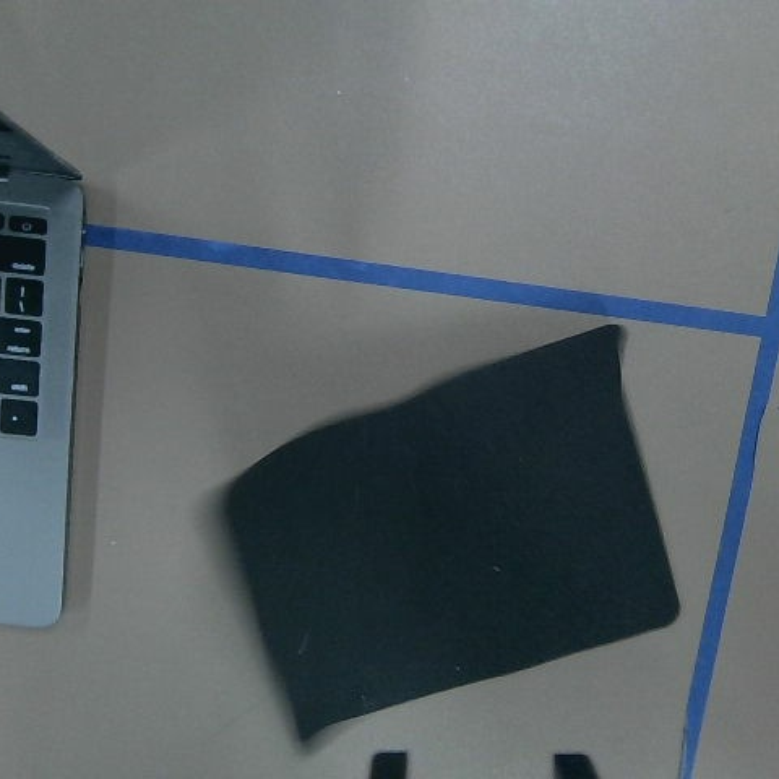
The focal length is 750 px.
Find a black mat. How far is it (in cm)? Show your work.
Position in the image: (456, 529)
Opposite edges: (249, 600), (643, 473)
Size in pixels = √((643 - 249)² + (600 - 473)²) = 414 px
Physical size ≈ 20.3 cm
Depth = focal length × physical size / size in pixels = 750 × 20.3 / 414 = 36.8 cm
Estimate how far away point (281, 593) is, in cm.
36.9
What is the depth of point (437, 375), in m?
0.357
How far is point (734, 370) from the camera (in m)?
0.361
